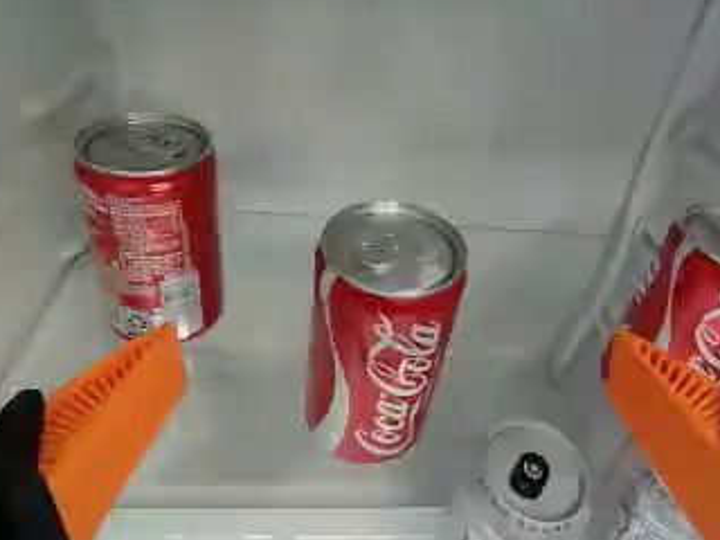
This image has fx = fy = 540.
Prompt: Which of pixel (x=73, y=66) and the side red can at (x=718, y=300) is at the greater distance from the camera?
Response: pixel (x=73, y=66)

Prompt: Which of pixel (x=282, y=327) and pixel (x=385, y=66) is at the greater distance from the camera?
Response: pixel (x=282, y=327)

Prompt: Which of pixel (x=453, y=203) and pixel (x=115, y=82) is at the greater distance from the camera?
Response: pixel (x=453, y=203)

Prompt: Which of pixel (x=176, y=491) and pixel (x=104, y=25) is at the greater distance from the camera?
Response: pixel (x=176, y=491)

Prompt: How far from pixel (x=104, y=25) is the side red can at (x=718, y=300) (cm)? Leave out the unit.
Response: 35.2

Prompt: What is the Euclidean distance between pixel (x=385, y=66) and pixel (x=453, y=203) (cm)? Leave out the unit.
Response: 11.4

